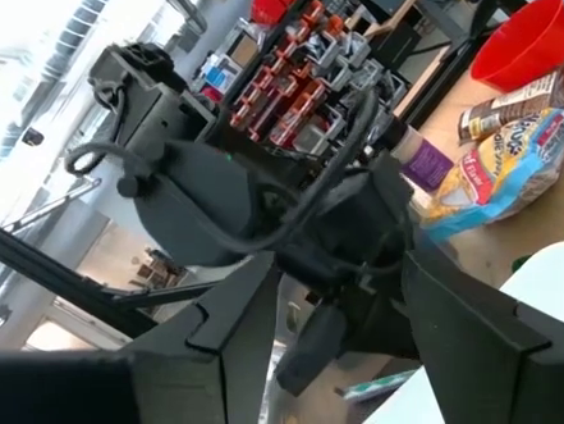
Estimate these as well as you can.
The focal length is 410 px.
(1) Tell me the along-axis distance from the gripper's tips to the snack bag at x=505, y=173. Answer in a sentence.
Solution: It's 20.1 centimetres.
(2) Lateral shift needed to align the end effector with the snack bag at x=505, y=173? Tell me briefly.
Solution: Approximately 14.5 centimetres to the right.
